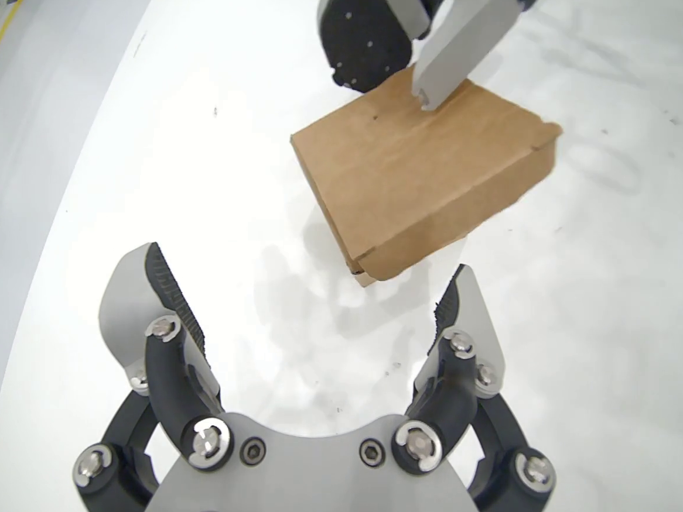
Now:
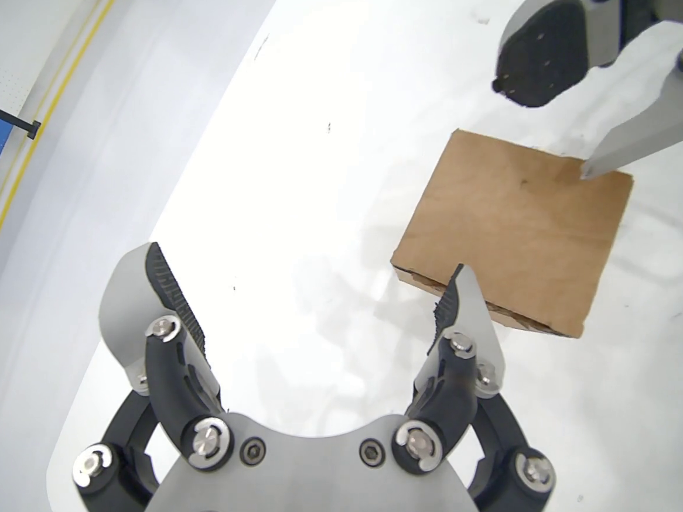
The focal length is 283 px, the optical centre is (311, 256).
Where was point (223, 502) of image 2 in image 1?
on the gripper
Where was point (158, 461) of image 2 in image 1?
hidden
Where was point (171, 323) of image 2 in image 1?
on the gripper
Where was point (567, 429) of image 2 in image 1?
hidden
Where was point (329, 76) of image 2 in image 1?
[209, 64]
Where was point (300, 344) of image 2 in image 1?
[215, 337]
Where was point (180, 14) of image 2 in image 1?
[77, 38]
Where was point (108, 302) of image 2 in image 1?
on the gripper
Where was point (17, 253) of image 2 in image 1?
out of view
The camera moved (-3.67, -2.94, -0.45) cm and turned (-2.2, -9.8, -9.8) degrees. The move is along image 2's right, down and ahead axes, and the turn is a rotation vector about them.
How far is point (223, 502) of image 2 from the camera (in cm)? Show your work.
Same point in image 1: it moves with the camera, so can't triangulate
Depth ≈ 5.1 cm
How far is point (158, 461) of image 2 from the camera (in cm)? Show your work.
Same point in image 1: hidden, so can't triangulate
Depth ≈ 26.4 cm
